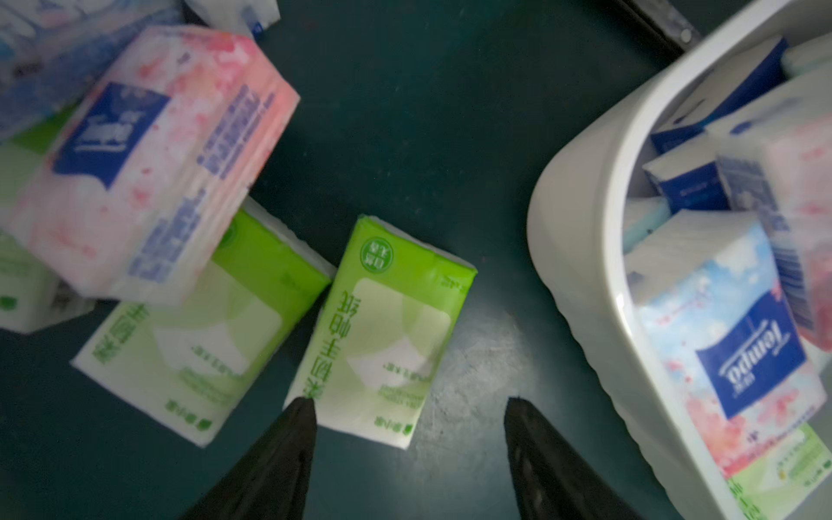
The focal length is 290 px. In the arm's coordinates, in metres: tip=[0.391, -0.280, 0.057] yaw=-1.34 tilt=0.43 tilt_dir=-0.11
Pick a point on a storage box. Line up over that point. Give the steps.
Storage box: at (581, 278)
Where the gripper would land: (406, 389)
Error right in the image ≈ 0.050 m
Error up in the image ≈ 0.043 m
Image right, in the arm's axes = (cos(yaw), sin(yaw)) = (cos(-1.34), sin(-1.34)) = (0.229, -0.973)
Image up, in the arm's axes = (-sin(yaw), cos(yaw)) = (0.973, 0.229)
Move = error right × image right + error up × image up = 0.050 × (0.229, -0.973) + 0.043 × (0.973, 0.229) = (0.053, -0.039) m
Goal = tip + move = (0.391, -0.280) + (0.053, -0.039) = (0.444, -0.319) m
Length of the move = √(0.053² + (-0.039)²) = 0.066 m
Lined up before the move (within 0.02 m)? 0.066 ≥ 0.02, so no
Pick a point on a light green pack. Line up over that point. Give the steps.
Light green pack: at (386, 332)
Where the gripper would land: (406, 389)
Error right in the image ≈ -0.007 m
Error up in the image ≈ 0.021 m
Image right, in the arm's axes = (cos(yaw), sin(yaw)) = (cos(-1.34), sin(-1.34)) = (0.229, -0.973)
Image up, in the arm's axes = (-sin(yaw), cos(yaw)) = (0.973, 0.229)
Move = error right × image right + error up × image up = -0.007 × (0.229, -0.973) + 0.021 × (0.973, 0.229) = (0.019, 0.012) m
Goal = tip + move = (0.391, -0.280) + (0.019, 0.012) = (0.410, -0.268) m
Length of the move = √(0.019² + 0.012²) = 0.022 m
Lined up before the move (within 0.02 m)? 0.022 ≥ 0.02, so no
